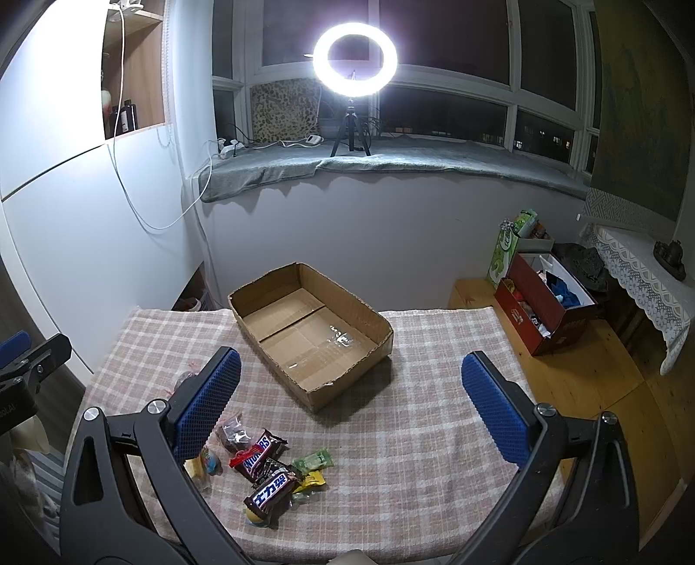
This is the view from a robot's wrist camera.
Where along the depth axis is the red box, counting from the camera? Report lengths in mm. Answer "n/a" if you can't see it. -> 653
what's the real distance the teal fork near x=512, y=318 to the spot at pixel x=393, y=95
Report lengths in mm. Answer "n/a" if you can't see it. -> n/a
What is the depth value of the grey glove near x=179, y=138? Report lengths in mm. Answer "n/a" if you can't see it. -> n/a
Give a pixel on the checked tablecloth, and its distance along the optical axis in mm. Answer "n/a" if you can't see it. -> x=413, y=426, 318 mm
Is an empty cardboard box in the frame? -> Yes.
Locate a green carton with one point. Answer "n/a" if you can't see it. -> x=506, y=252
